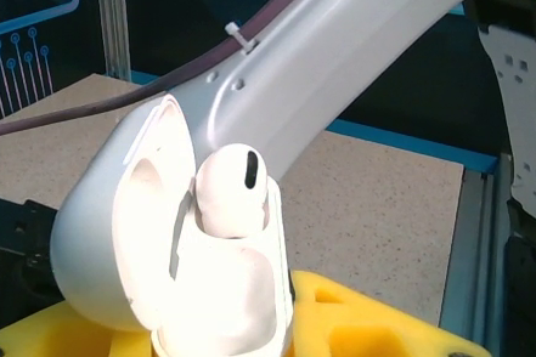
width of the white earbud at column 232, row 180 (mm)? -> about 14 mm
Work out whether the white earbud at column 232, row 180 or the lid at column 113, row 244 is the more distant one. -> the white earbud
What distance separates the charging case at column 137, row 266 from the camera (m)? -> about 0.065 m
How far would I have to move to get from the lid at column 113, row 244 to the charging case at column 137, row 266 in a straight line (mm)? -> about 8 mm
